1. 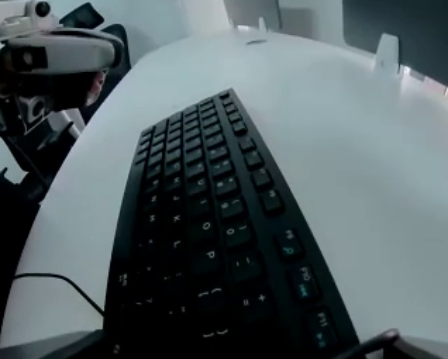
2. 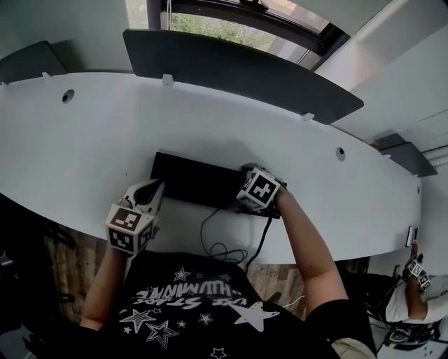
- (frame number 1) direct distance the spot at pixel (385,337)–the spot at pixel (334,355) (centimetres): 3.2
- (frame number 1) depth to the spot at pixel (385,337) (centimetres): 6.5
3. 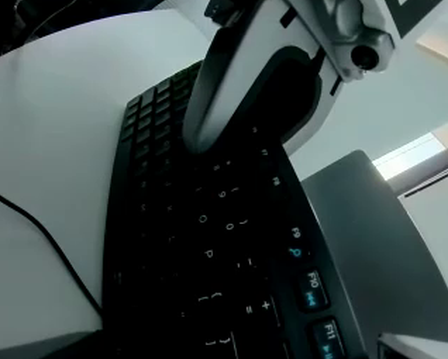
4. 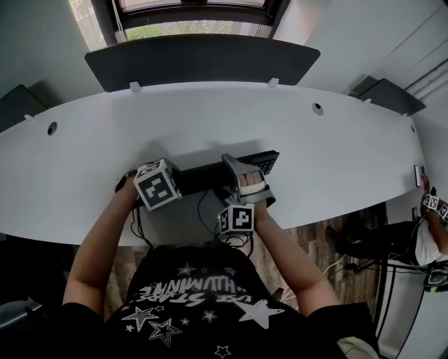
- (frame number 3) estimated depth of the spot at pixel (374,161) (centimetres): 64.9
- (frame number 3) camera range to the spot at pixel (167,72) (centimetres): 38.0
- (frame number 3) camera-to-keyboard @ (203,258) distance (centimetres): 10.5
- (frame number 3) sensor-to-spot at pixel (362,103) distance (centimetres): 79.0
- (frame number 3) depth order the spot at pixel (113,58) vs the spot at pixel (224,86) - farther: spot at pixel (113,58)
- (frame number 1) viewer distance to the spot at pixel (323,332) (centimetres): 7.0
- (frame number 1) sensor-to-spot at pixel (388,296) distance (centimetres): 8.1
